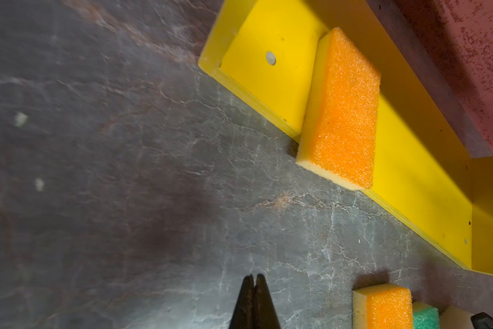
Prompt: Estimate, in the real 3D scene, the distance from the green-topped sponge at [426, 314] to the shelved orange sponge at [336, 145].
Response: 0.229 m

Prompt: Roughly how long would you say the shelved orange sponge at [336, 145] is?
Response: 0.118 m

